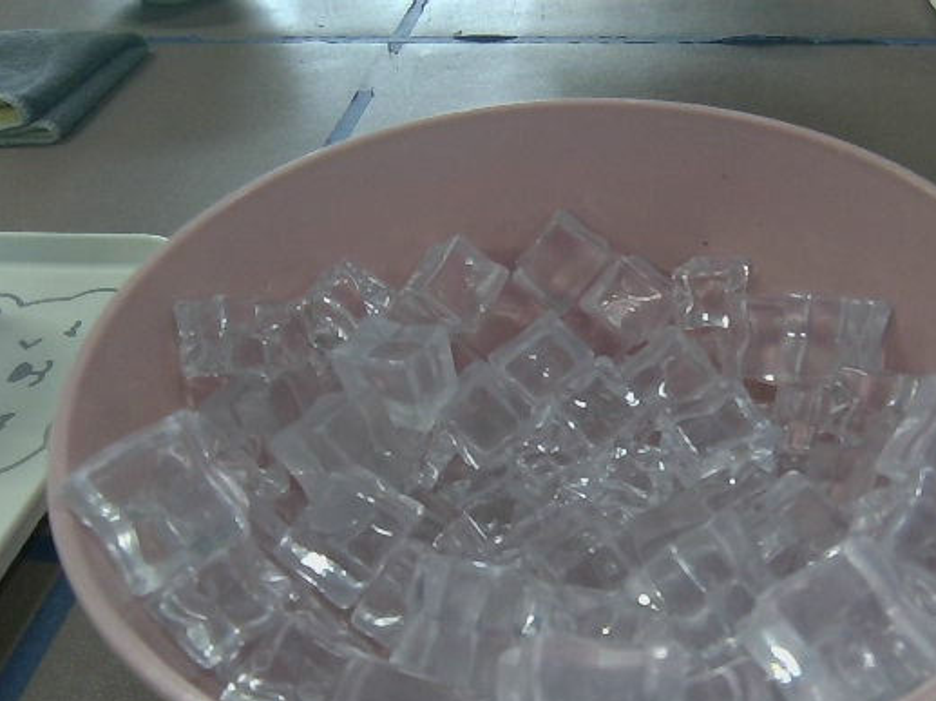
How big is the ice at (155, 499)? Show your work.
Actual size ≈ 2.5 cm
Edge pixels: (121, 440), (193, 564)
Size in pixels = √((193 − 121)² + (564 − 440)²) = 143 px
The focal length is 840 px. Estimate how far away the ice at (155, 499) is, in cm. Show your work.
Distance from the camera = focal length × actual size ÷ size in pixels = 840 × 2.5 ÷ 143 = 14.7 cm
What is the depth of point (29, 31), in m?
0.520
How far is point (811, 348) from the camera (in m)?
0.220
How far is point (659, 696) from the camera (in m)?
0.129
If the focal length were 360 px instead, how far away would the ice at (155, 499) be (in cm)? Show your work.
Distance from the camera = focal length × actual size ÷ size in pixels = 360 × 2.5 ÷ 143 = 6.3 cm
